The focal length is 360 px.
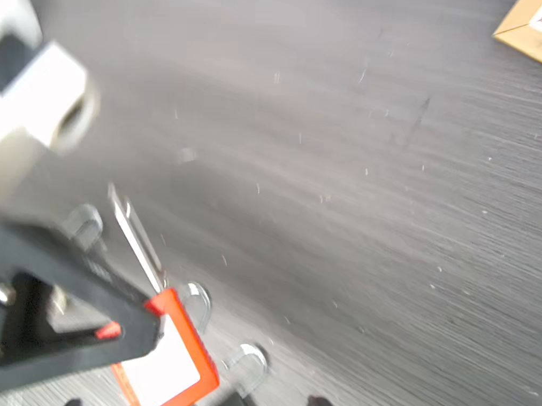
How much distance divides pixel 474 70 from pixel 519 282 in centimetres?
18.5

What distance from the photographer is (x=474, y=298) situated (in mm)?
289

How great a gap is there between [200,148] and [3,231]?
24.7 cm

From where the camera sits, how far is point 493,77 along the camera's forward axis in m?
0.37

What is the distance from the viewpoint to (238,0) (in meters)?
0.45

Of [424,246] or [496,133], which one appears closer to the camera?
[424,246]

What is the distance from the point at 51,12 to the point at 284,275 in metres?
0.48

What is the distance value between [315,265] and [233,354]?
0.09 meters

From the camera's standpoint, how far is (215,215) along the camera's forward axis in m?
0.33

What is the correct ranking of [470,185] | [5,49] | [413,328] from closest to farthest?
[5,49]
[413,328]
[470,185]

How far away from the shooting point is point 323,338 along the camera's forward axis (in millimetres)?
279

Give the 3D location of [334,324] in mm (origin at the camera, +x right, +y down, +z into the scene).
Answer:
(44, 86, 283)

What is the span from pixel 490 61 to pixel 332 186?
0.18 metres

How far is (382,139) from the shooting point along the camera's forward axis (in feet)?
1.15

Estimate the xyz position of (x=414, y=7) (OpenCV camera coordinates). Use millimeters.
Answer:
(142, -189, 416)

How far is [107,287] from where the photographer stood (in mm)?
137

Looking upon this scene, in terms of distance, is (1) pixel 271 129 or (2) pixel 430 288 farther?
(1) pixel 271 129

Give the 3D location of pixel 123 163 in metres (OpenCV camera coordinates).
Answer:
(-0.156, -0.038, 0.354)

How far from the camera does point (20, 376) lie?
4.72 inches

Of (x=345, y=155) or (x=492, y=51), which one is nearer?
(x=345, y=155)

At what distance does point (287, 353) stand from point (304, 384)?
0.02m

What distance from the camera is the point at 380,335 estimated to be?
0.28 m

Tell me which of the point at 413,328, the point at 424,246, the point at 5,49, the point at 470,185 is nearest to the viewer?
the point at 5,49
